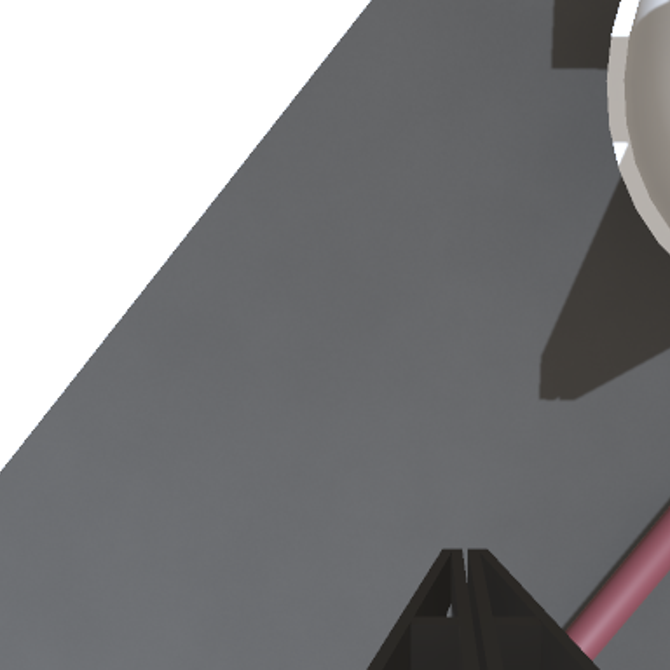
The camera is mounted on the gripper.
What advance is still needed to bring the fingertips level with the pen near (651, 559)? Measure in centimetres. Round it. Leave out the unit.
3
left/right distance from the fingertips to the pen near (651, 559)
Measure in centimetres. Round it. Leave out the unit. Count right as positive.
+4
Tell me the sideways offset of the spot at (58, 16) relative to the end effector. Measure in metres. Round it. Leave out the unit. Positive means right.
-0.08
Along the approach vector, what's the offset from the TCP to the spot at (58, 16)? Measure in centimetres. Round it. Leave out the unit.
4
